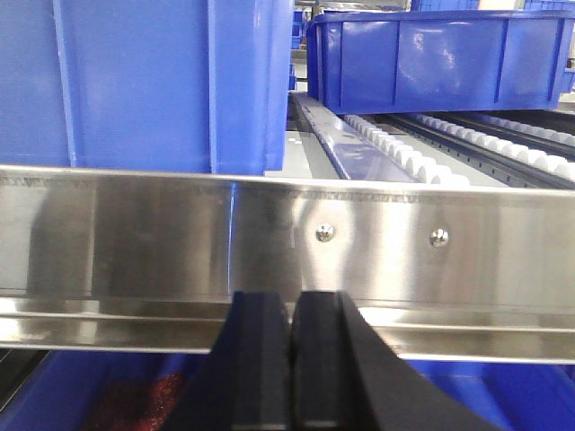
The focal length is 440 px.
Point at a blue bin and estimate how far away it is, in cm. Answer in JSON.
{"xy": [458, 60], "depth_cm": 79.9}
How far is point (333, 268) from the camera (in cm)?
23.0
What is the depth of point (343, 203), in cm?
22.1
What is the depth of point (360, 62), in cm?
78.3
